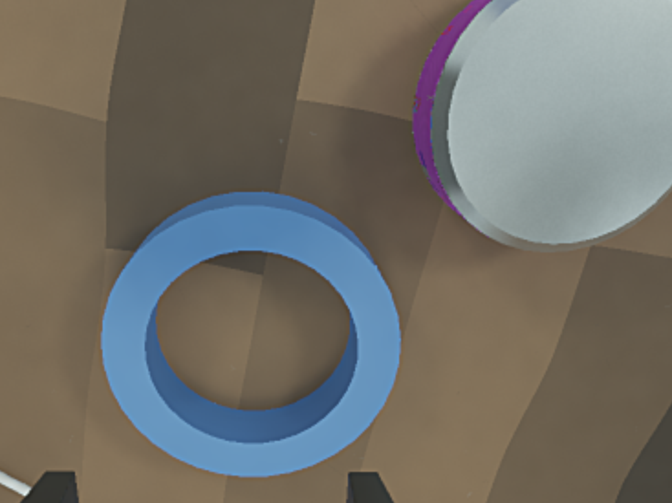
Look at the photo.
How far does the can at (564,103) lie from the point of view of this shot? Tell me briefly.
About 19.8 centimetres from the camera.

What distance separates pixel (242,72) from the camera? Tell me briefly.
22.0 centimetres or so.

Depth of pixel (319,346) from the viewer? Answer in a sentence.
Its depth is about 25.1 centimetres.

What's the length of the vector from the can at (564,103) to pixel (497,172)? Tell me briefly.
About 2.7 centimetres, straight-line.

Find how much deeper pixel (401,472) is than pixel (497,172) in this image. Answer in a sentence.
Depth difference is 7.0 centimetres.

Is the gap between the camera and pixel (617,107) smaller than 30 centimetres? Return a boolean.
true

